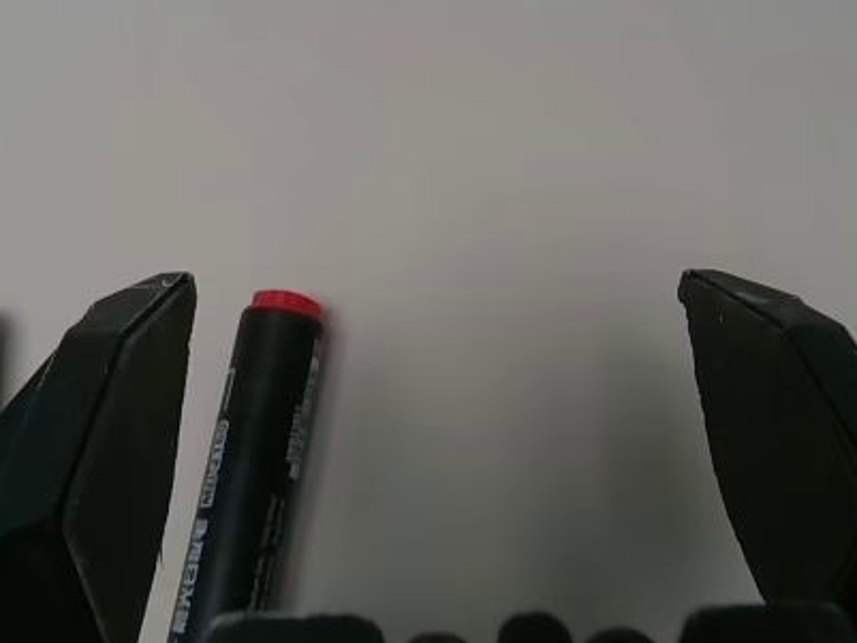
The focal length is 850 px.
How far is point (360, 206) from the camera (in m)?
0.201
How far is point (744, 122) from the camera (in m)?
0.218
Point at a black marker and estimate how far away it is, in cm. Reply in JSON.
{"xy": [251, 479], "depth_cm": 16.1}
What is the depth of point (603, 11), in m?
0.231
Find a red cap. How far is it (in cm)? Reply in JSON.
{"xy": [293, 302], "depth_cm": 17.8}
